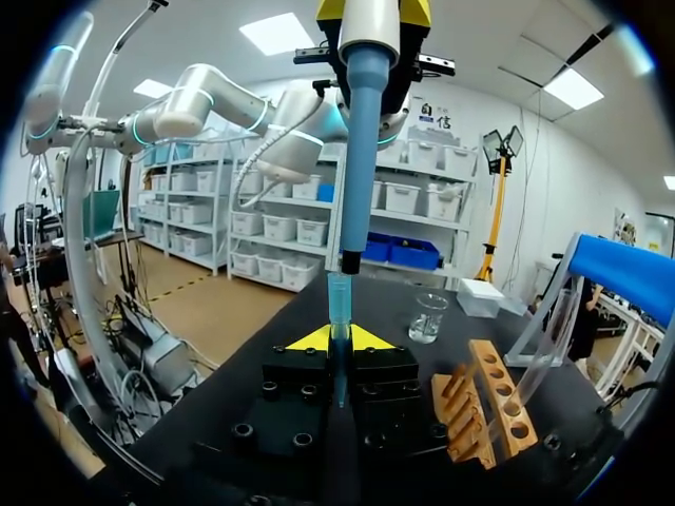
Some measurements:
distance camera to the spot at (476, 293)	0.49 metres
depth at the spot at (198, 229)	2.32 metres
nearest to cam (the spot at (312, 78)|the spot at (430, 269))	The spot at (430, 269)
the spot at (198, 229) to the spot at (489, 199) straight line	3.39 metres
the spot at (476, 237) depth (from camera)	2.11 metres
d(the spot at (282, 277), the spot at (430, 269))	1.38 metres
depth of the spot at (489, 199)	2.00 metres
